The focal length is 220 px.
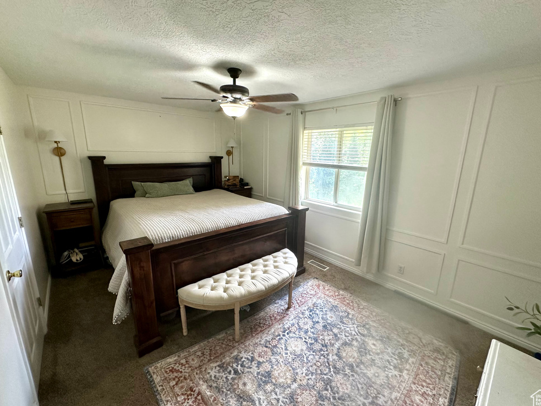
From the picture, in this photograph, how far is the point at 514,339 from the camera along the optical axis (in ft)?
6.42

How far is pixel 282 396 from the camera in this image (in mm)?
1479

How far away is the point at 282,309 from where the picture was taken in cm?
229

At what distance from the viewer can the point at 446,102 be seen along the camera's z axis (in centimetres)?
210

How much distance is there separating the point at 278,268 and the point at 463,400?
154 centimetres

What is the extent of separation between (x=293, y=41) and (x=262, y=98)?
2.06ft

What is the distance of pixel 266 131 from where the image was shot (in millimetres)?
3974

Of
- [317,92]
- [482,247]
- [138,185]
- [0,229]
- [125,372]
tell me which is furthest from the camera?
[138,185]

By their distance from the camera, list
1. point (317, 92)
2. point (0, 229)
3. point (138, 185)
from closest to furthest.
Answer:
1. point (0, 229)
2. point (317, 92)
3. point (138, 185)

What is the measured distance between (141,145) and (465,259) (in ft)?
14.6

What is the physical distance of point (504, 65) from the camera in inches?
67.3

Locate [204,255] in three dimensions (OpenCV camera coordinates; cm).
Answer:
(-60, 48, 206)

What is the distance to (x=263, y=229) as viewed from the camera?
248cm

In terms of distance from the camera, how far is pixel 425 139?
227 cm

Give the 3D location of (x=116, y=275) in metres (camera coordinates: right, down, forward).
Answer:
(-1.30, 0.61, 1.93)

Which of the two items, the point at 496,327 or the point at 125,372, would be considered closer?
the point at 125,372

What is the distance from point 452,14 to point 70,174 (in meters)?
4.22

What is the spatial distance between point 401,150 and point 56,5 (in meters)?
2.85

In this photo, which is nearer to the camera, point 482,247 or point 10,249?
point 10,249

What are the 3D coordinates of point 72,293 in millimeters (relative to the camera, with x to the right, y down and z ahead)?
(-2177, 998, 2509)

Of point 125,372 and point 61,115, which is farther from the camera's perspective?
point 61,115

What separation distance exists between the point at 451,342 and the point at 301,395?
144 centimetres

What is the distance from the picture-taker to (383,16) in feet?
3.84
